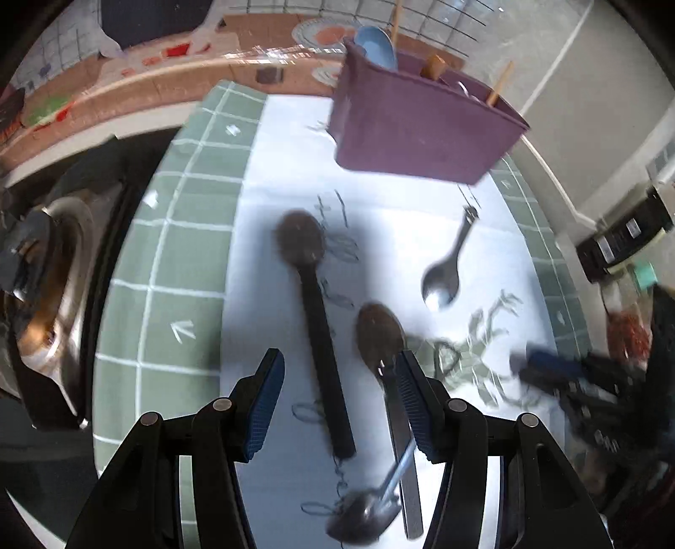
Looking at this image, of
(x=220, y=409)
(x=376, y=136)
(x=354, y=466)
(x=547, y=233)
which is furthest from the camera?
(x=547, y=233)

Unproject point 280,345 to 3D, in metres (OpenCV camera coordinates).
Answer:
(-0.034, 0.035, 0.145)

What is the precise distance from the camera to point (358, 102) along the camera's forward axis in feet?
0.519

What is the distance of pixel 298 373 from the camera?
14.1cm

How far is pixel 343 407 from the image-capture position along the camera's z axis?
138 mm

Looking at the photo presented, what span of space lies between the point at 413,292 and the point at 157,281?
0.565 ft

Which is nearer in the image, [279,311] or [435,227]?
[279,311]

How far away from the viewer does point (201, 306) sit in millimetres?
139

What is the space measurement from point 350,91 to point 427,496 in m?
0.295

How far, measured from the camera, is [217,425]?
2.46 inches

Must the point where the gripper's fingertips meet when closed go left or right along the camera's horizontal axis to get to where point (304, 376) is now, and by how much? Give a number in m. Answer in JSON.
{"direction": "left", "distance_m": 0.019}

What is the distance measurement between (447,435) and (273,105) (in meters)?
0.329

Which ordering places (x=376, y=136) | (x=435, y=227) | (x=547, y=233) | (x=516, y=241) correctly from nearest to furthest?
(x=376, y=136) → (x=435, y=227) → (x=516, y=241) → (x=547, y=233)

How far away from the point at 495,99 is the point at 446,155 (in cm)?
11.9

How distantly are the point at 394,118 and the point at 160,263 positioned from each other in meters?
0.196

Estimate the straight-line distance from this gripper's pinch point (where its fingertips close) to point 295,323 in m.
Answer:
0.036

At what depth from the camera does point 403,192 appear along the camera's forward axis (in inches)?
8.79

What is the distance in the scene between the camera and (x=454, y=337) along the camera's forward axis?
0.570 feet

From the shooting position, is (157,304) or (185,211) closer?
(157,304)

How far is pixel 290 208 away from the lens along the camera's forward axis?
185 millimetres

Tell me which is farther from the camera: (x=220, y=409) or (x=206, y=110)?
(x=206, y=110)

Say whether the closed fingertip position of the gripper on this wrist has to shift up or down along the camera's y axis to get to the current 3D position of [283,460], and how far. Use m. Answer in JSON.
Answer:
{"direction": "down", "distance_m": 0.061}

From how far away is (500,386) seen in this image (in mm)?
165

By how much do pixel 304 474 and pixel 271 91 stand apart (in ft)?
1.228

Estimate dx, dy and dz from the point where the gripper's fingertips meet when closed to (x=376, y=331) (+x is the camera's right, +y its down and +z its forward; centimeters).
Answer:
(2.4, -0.6, 3.2)

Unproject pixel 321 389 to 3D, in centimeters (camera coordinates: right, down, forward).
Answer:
(-1.0, 5.9, 14.0)

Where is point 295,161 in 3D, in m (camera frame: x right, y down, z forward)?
(-0.038, -0.109, 0.208)
